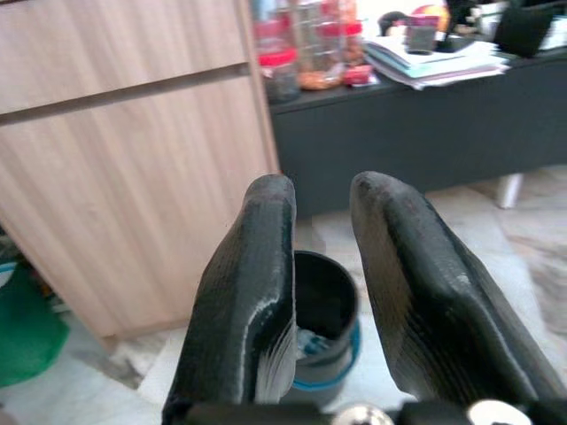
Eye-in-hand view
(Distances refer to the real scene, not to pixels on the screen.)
pixel (549, 150) → pixel (135, 104) length: 1.075 meters
measured depth of pixel (97, 144): 0.667 meters
camera-to-pixel (73, 74) distance: 0.595 meters
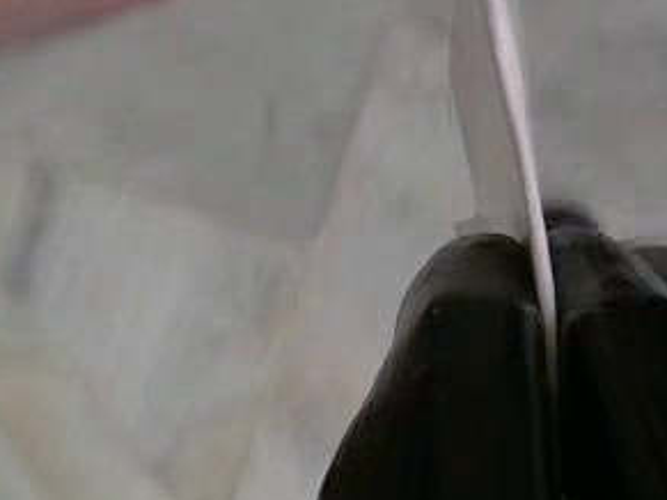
pixel (379, 44) → pixel (257, 487) length: 0.316 meters
measured depth of pixel (379, 44): 0.623 meters
camera-to-pixel (138, 404) distance: 0.679 meters
